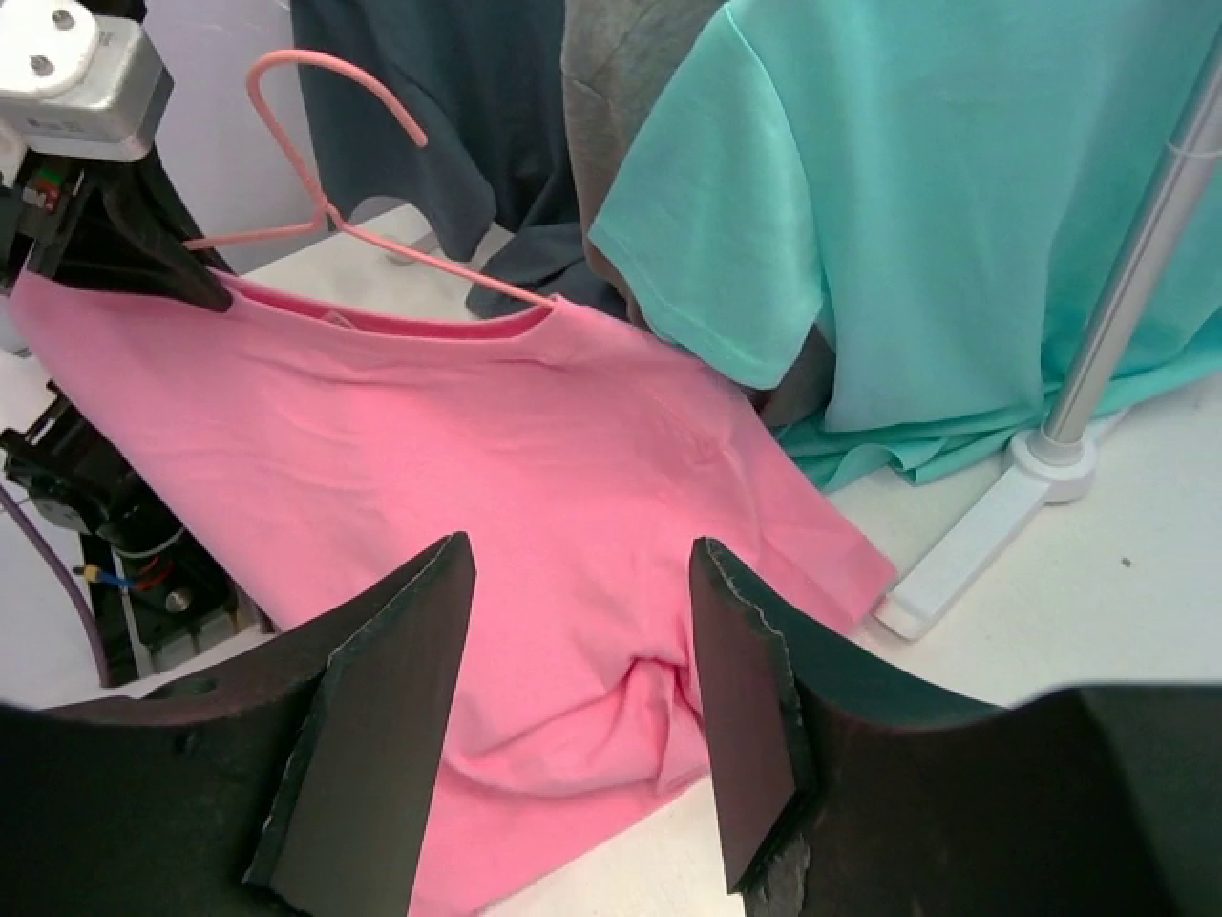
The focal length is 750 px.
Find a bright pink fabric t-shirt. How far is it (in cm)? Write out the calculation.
Position in the image: (316, 440)
Edge pixels: (255, 599), (647, 335)
Span in pixels = √((647 - 255)² + (599 - 335)²) = 473 px
Physical span ≈ 28.1 cm
Depth = focal length · physical span / span in pixels = 750 · 28.1 / 473 = 44.6 cm
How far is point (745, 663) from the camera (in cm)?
9.4
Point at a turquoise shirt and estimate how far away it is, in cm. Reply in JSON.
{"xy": [913, 176], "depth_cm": 34.3}
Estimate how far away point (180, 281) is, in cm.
37.1
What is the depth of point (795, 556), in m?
0.48
